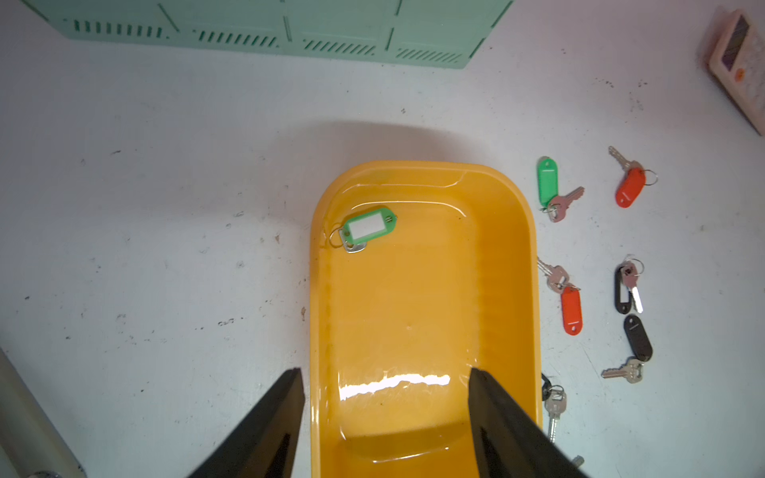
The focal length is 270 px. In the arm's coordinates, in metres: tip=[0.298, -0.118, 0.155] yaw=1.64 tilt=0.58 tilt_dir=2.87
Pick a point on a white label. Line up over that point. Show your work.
White label: pixel (370, 225)
Going straight down, the gripper lands at: (349, 311)
Offset right in the picture: about 0.018 m
Offset up in the picture: about 0.070 m
Picture right, in the arm's axes = (cos(yaw), sin(yaw)) = (cos(1.64), sin(1.64)) = (-0.069, 0.998)
Picture up, in the arm's axes = (-sin(yaw), cos(yaw)) = (-0.998, -0.069)
Move = offset right * picture right + offset up * picture up = 0.018 * (-0.069, 0.998) + 0.070 * (-0.998, -0.069) = (-0.071, 0.013) m
New position = tip + move = (0.298, -0.118) + (-0.071, 0.013) = (0.227, -0.105) m
Distance to move = sqrt((-0.071)^2 + 0.013^2) = 0.072 m
Lined up to begin with (within 0.02 m)? 0.072 >= 0.02, so no
